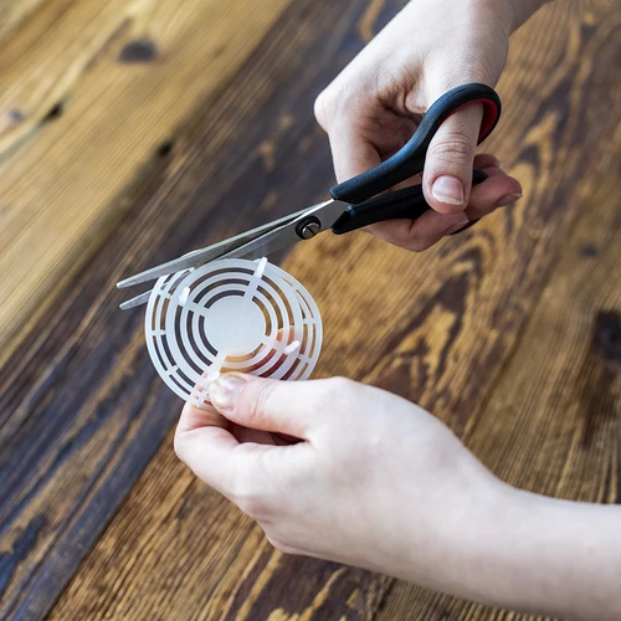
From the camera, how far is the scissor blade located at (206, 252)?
0.45 m

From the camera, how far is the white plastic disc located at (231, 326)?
0.46 m

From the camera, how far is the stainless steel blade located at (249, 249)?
0.46 m

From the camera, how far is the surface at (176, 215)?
0.61 m

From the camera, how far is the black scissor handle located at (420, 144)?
0.47 m

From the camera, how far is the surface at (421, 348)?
0.57 m

